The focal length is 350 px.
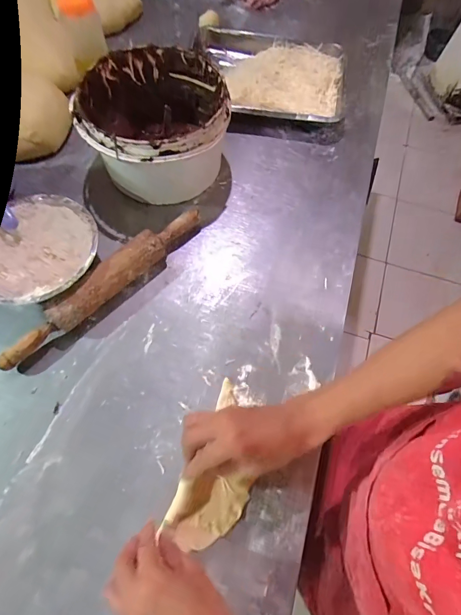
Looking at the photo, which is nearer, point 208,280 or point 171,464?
point 171,464

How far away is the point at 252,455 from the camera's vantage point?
355 mm

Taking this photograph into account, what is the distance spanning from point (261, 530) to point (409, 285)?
1489mm

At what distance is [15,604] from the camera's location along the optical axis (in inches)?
15.45

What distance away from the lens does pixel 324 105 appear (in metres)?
0.728

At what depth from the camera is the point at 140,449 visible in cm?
46.6

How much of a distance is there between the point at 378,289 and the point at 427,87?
1362mm

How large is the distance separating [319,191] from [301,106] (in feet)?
0.668

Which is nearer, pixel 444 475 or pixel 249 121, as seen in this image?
pixel 444 475

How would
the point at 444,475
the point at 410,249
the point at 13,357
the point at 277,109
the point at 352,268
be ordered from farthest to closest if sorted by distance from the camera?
the point at 410,249 > the point at 277,109 > the point at 352,268 > the point at 13,357 > the point at 444,475

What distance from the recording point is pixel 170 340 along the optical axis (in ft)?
1.742

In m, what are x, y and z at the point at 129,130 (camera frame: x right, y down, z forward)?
(-0.191, -0.333, 0.661)

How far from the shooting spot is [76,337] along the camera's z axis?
532mm

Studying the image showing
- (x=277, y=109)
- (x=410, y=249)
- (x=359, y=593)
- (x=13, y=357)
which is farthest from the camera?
(x=410, y=249)

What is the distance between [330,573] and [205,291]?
45.1 centimetres

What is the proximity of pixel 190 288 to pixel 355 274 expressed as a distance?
1.253 meters

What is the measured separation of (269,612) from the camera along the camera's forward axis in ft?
1.298

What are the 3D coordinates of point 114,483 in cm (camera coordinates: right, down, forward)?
(-14.9, 22.5, 44.9)

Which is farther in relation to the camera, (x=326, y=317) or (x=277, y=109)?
(x=277, y=109)

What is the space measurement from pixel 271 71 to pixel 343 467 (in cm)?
80.8

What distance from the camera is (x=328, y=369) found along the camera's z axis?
1.685 ft

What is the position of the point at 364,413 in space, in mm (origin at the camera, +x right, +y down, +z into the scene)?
(143, 114, 376)

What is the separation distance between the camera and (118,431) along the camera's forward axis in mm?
475
